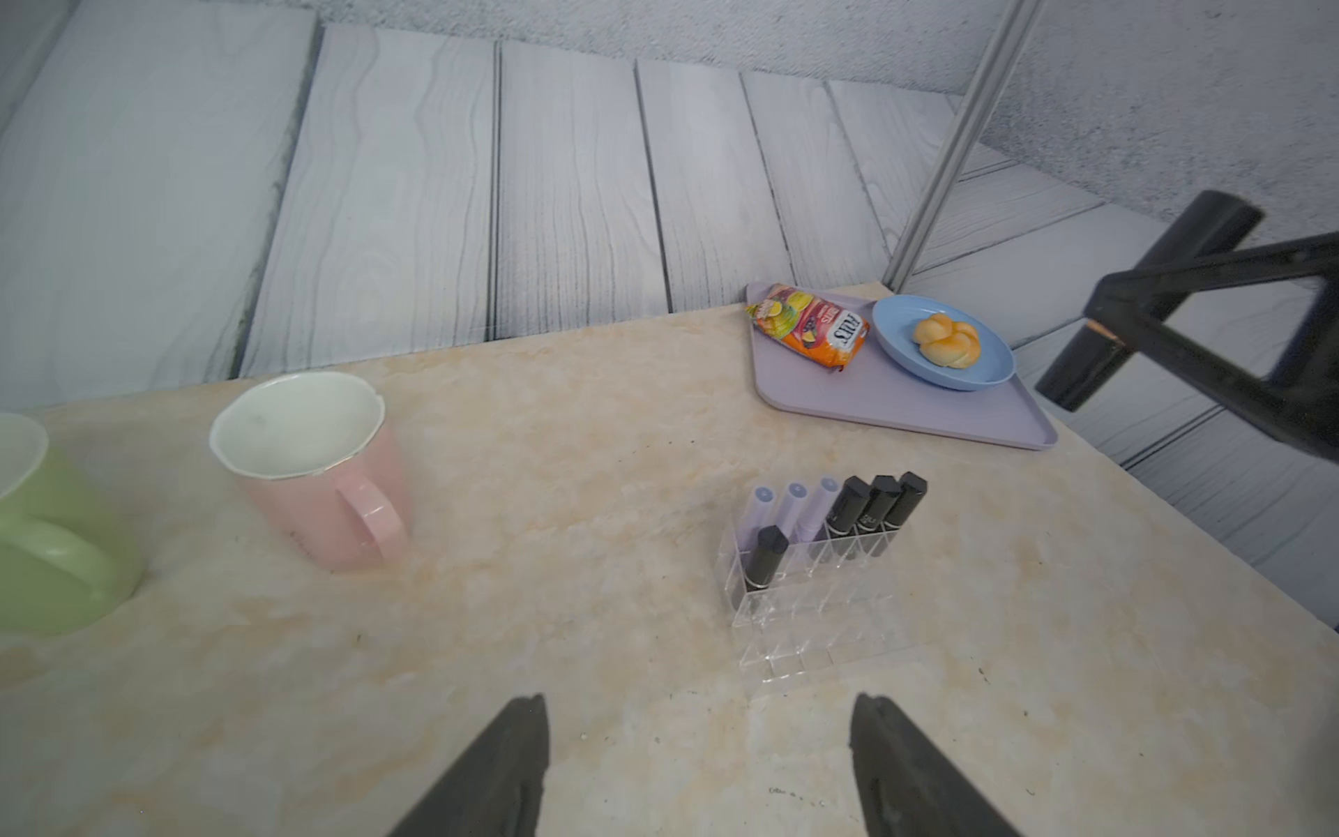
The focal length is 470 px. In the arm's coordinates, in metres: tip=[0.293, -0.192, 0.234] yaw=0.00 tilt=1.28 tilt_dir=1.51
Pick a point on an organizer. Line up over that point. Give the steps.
Organizer: at (798, 637)
Spot straight below the gripper: below the image
Offset right in the image: about 0.124 m
Offset up in the image: about 0.122 m
Image right, in the arm's axes = (cos(yaw), sin(yaw)) = (cos(0.00), sin(0.00)) = (1.000, 0.000)
Image up, in the arm's axes = (-sin(yaw), cos(yaw)) = (0.000, 1.000)
Move = offset right * image right + offset up * image up = 0.124 * (1.000, 0.000) + 0.122 * (0.000, 1.000) = (0.124, 0.122) m
Target = tip + move = (0.293, -0.192) + (0.124, 0.122) = (0.417, -0.070) m
Distance to move = sqrt(0.124^2 + 0.122^2) = 0.174 m
Lined up already (within 0.02 m)? 0.174 >= 0.02, so no
